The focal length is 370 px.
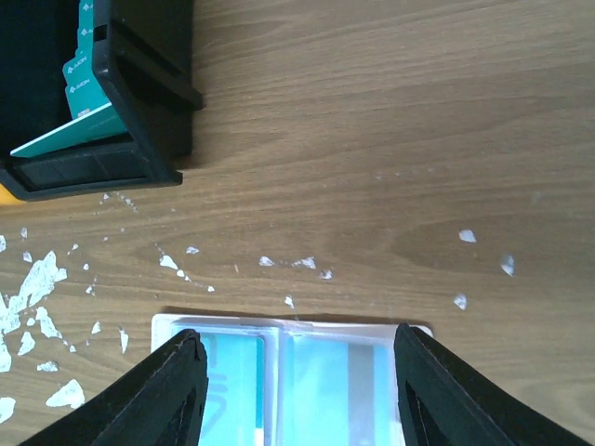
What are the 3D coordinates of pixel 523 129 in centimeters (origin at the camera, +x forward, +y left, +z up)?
(17.0, -10.6, 4.5)

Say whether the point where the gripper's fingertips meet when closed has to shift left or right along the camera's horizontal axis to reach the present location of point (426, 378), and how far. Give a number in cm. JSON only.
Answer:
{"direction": "right", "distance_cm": 2.7}

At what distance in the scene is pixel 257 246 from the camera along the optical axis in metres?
0.21

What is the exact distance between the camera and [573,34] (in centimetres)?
16.8

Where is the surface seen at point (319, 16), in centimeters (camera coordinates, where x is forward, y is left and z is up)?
(21.1, -1.2, 12.2)

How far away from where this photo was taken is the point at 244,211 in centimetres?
21.3

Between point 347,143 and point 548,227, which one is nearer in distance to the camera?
point 548,227

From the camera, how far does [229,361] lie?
0.20 m

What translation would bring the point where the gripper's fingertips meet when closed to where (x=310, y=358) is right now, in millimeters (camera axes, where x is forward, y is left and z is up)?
(83, -5, -33)

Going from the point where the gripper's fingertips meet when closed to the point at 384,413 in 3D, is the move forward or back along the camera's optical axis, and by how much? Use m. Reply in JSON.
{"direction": "forward", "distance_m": 0.068}

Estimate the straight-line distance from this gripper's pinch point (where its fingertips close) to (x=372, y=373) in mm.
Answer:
87

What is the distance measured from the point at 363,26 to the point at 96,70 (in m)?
0.14

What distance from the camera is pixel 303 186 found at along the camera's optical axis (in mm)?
203

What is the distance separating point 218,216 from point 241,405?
0.11 meters

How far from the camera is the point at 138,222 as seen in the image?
23.7 cm

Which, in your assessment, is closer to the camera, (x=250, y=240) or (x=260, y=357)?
(x=260, y=357)

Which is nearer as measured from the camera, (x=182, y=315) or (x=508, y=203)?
(x=508, y=203)

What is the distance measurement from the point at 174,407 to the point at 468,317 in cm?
14.0

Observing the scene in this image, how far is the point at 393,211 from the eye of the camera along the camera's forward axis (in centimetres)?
18.6

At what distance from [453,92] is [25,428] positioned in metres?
0.34

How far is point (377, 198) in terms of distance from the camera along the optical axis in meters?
0.19

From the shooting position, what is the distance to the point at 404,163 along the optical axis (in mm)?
186

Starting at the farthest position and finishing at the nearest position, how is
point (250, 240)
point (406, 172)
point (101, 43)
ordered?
point (250, 240) > point (406, 172) > point (101, 43)

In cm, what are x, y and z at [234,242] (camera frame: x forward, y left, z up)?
(21.3, 3.7, -1.0)

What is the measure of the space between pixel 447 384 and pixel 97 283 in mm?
241

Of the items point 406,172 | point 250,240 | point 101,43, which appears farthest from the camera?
point 250,240

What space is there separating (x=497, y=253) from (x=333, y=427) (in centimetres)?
11.3
